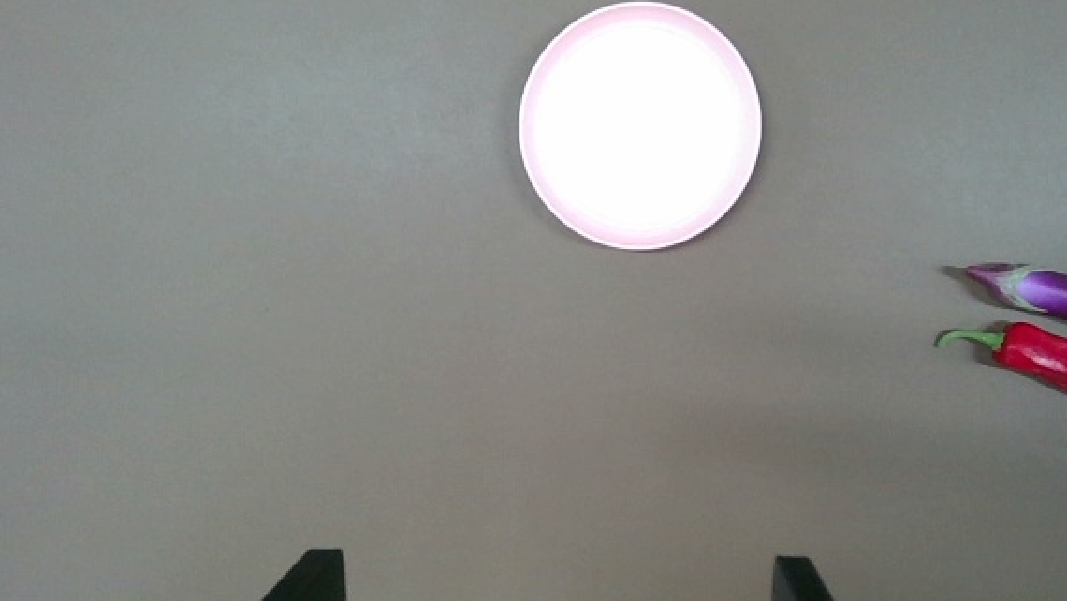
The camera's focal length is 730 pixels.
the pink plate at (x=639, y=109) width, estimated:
19.9 cm
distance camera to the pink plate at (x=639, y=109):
60.9 cm
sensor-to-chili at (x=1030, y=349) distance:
61.2 cm
